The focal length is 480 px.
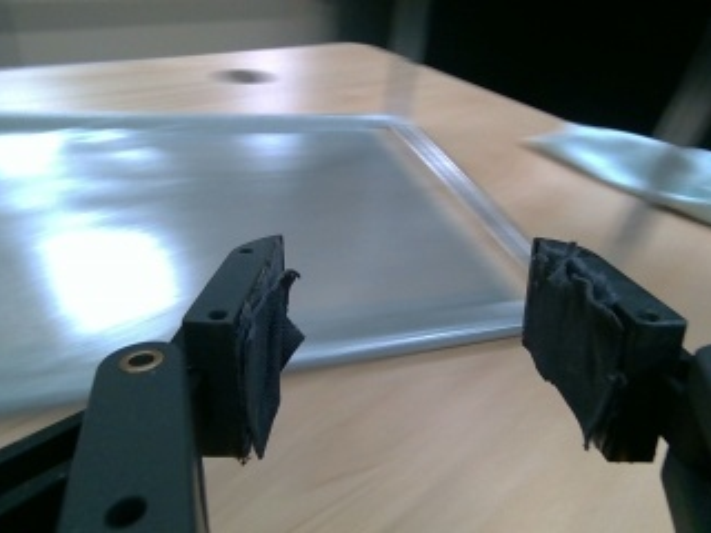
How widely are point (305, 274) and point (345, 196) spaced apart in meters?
0.090

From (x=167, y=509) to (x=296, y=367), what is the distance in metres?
0.157

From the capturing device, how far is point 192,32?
5.357ft

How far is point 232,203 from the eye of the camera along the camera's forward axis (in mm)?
299

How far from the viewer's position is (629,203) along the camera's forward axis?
0.378m

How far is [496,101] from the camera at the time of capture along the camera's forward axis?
0.558m

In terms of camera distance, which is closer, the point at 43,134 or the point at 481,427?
the point at 481,427

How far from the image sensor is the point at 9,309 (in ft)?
0.681

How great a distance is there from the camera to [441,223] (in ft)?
1.027

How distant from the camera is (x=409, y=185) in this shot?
13.84 inches

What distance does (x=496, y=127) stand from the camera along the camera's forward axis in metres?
0.480

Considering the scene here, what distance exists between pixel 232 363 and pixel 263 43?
77.87 inches

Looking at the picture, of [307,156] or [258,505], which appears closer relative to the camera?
[258,505]

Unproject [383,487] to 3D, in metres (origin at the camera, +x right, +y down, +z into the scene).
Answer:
(0.010, 0.076, 0.166)

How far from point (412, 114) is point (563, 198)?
0.180 m

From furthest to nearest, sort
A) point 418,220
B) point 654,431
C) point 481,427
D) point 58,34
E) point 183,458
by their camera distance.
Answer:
point 58,34 > point 418,220 > point 481,427 > point 654,431 > point 183,458

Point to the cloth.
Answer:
(667, 172)

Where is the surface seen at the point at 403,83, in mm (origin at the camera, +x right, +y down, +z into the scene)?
(56, -213, 559)
